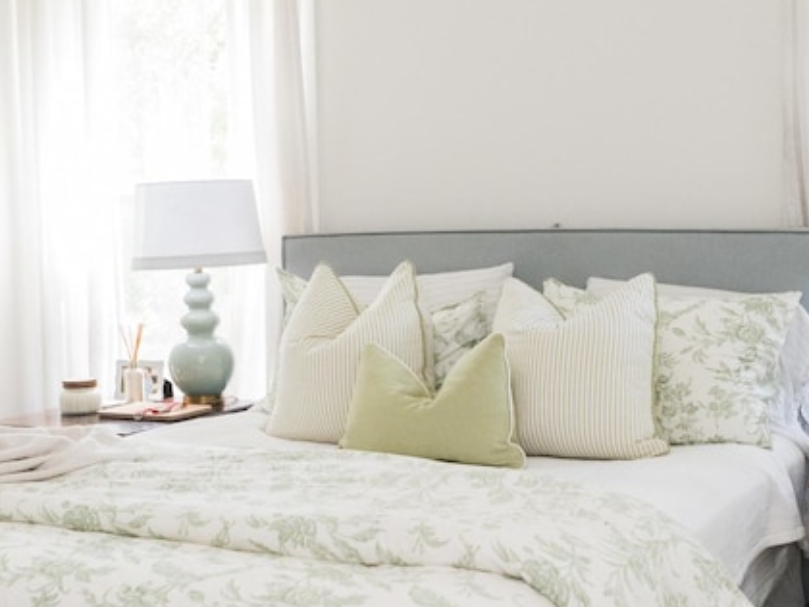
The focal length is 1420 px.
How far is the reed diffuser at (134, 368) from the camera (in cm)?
451.6
